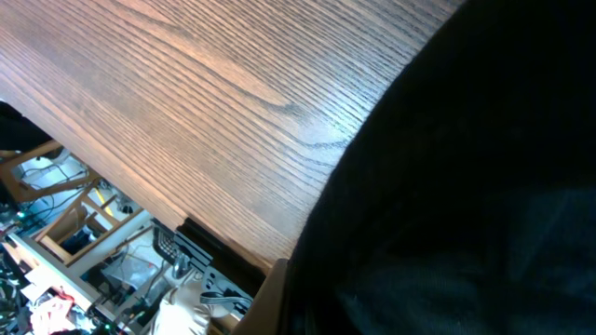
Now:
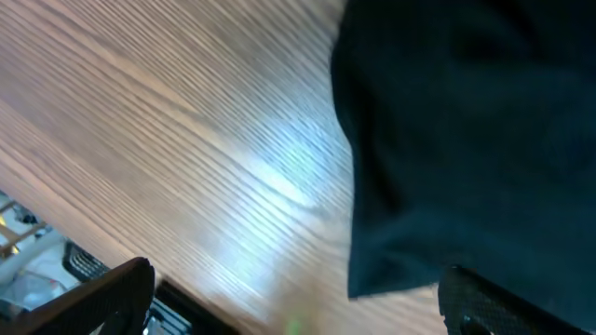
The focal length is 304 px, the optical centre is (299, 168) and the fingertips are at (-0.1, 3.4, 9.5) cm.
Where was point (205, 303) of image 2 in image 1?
[223, 238]
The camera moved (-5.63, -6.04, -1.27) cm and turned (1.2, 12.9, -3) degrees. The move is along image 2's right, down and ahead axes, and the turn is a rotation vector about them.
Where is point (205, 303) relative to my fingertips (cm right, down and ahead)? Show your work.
In image 1: (223, 238)
Lens distortion: small
Corrected for the turn = (223, 238) rotated by (-1.2, -12.9, 3) degrees = (140, 245)
Parallax in x = 140 - 205 = -65 px
Pixels from centre = 140 - 299 = -159 px
Depth = (focal length * move right - pixels from centre * move ahead) / parallax = (304 * (-5.63) - (-159) * (-1.27)) / (-65) = (-1711.52 - 201.93) / (-65) = -1913.45 / (-65) = 29.4 cm
Right of the camera ≈ -9.1 cm
Down from the camera ≈ 13.3 cm
From the fingertips = (right, down, depth) - fingertips = (-9.1, 13.3, 29.4) - (-0.1, 3.4, 9.5) = (-9.0, 9.9, 19.9) cm
Between the fingers? no
